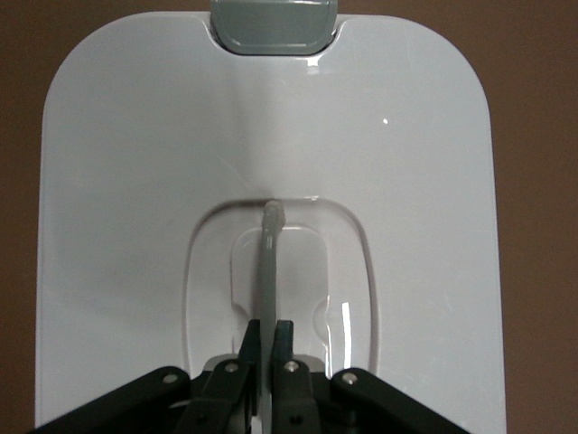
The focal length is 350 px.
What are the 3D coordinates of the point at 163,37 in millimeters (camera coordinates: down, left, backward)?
(-103, 72, -196)

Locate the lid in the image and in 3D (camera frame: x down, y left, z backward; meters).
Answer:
(135, 181), at (-0.022, 0.086, -0.192)

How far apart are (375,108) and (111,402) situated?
0.185m

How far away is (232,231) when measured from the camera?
200 millimetres

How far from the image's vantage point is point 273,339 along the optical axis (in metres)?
0.157

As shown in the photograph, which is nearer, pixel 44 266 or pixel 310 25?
pixel 310 25

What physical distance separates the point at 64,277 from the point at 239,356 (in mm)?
138

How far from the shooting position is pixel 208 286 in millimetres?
215

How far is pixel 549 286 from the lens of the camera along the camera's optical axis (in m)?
0.339

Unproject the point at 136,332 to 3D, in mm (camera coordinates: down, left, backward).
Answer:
(68, 94, -211)

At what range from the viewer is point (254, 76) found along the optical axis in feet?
0.639

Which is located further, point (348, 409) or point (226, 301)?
point (226, 301)

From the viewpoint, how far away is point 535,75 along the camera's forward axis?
34.6cm

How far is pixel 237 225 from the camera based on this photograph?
19.8 cm

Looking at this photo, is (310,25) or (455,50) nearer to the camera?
(310,25)

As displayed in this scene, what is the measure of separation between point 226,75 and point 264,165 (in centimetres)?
5.6

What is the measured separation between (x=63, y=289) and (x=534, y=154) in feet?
1.353

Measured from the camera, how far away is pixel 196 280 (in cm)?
21.5
